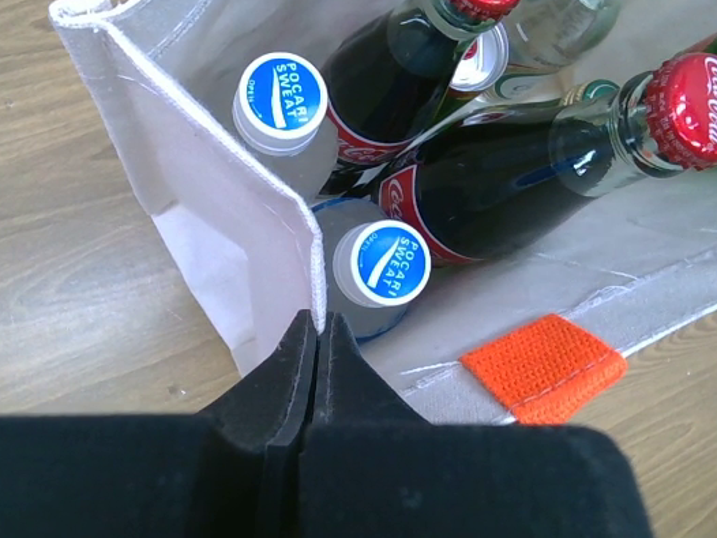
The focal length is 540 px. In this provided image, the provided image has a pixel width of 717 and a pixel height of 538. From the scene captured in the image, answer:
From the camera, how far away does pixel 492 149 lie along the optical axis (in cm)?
19.3

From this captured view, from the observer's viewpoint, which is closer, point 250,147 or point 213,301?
point 250,147

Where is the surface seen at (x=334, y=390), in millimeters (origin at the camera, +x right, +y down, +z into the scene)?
(-4, 20, 89)

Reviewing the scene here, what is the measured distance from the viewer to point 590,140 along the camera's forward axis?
152mm

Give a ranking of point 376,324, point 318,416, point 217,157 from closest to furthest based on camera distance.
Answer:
point 318,416
point 217,157
point 376,324

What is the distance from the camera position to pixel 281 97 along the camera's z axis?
173mm

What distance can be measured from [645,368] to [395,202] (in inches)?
13.35

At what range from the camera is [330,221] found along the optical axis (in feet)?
0.710

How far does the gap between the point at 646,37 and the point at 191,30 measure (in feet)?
0.951

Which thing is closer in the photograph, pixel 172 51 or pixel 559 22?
pixel 172 51

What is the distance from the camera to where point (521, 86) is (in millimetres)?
380

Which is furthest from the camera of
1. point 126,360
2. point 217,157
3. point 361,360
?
point 126,360

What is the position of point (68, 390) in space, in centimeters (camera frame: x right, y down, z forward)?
(-18.6, 7.8, 33.8)

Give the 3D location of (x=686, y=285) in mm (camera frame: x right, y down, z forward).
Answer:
(112, 6, 184)

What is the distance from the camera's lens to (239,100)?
17.0cm

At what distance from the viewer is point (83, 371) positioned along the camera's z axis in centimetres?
34.0

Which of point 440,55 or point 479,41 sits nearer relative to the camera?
point 440,55

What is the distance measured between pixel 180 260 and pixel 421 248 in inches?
8.69

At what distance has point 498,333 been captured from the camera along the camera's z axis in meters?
0.177

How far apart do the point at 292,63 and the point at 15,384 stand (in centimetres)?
28.5

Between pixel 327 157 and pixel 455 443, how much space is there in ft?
0.670

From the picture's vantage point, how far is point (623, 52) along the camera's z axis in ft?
1.119

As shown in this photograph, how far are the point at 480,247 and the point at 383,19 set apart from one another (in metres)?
0.098
